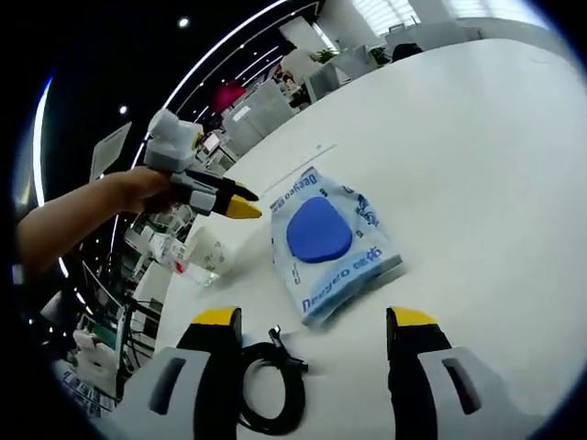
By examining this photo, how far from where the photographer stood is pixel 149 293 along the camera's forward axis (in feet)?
4.399

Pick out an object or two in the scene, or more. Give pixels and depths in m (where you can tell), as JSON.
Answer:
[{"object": "coiled black cable", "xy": [271, 395]}, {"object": "packet", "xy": [329, 241], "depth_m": 0.213}, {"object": "clear plastic cup", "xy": [209, 251]}]

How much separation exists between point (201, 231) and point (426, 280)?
357 mm

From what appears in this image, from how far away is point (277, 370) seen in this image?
0.165m

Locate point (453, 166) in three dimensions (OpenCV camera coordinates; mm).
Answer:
(184, -72, 186)

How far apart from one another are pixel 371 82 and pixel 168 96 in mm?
5001

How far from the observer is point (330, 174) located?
1.082ft

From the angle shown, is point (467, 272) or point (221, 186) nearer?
point (467, 272)

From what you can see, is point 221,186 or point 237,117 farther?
point 237,117

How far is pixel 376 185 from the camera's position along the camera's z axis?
0.249m

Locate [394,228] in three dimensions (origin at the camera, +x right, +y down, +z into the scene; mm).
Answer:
(94, 6, 194)

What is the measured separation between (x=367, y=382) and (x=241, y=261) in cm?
28.2

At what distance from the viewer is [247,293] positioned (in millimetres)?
271

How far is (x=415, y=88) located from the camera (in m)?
0.362

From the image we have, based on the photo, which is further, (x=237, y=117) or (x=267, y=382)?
(x=237, y=117)

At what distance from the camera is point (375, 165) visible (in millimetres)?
273

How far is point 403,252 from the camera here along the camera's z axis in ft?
0.568

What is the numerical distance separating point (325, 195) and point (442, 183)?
15.8 centimetres
